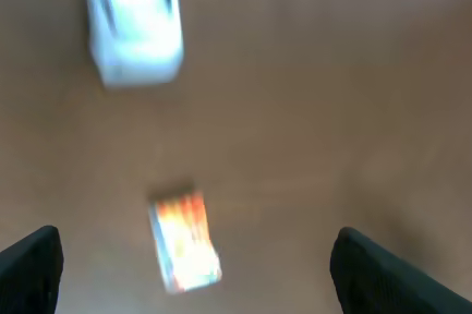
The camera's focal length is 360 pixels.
Does the extended centerline of the gripper come within 3 cm of the scanner?
Answer:
no
How far in front of the end effector tip, along its axis, is the scanner?
Answer:
approximately 26.6 cm
Check: the packet lies to the left of the end effector?
Answer:
yes
find the forward offset of the packet from the fingertips along the tool axis
Answer:
approximately 17.0 cm
